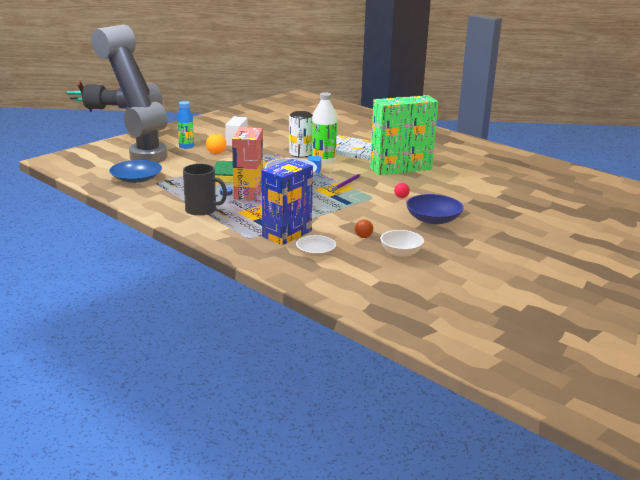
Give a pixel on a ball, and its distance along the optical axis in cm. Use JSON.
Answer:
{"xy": [364, 228], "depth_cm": 174.8}

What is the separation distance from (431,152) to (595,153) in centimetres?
233.1

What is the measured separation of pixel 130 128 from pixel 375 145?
678mm

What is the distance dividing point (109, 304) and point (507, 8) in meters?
2.882

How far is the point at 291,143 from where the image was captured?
2.238 m

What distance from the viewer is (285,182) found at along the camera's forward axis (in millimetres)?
1671

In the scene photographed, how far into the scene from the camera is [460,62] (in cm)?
448.7

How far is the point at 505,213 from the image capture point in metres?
1.919

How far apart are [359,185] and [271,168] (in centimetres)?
41.7

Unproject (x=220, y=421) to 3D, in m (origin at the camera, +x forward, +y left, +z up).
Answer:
(2.113, 0.271, -0.493)

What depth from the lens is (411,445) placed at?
80.44 inches

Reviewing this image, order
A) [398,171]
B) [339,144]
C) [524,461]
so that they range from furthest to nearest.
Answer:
1. [339,144]
2. [398,171]
3. [524,461]

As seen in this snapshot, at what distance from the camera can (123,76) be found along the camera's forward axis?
6.967 feet

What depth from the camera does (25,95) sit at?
182.67 inches

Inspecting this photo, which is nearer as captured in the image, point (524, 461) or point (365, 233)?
point (365, 233)

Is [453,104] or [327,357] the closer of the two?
[327,357]

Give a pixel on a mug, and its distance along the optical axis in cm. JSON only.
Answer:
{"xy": [201, 189], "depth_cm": 183.6}

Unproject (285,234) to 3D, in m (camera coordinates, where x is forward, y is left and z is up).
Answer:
(1.726, 0.077, 0.012)

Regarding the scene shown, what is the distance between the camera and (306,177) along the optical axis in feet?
5.651
